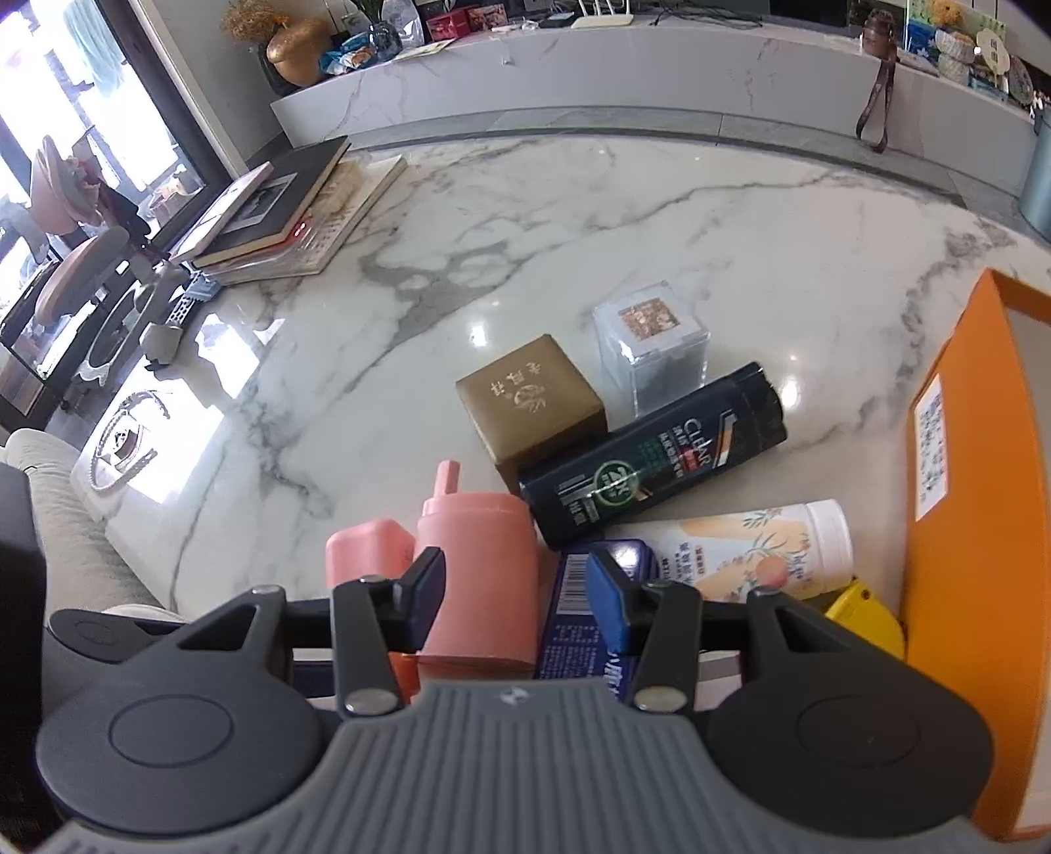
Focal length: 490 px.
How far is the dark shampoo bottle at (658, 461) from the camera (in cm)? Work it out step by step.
True size: about 3.9 cm
Opposite edges: (638, 419), (675, 495)
Size in pixels = sqrt((675 - 638)^2 + (495 - 419)^2) = 85 px
Depth = focal length * true size / size in pixels = 490 * 3.9 / 85 = 22.5 cm
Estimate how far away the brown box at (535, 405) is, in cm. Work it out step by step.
True size: about 5.6 cm
Opposite edges: (480, 439), (583, 376)
Size in pixels = sqrt((583 - 480)^2 + (439 - 376)^2) = 121 px
Depth = focal length * true size / size in pixels = 490 * 5.6 / 121 = 22.7 cm
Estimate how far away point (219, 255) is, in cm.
41.4
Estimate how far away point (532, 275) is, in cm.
34.0
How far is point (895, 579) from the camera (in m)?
0.18
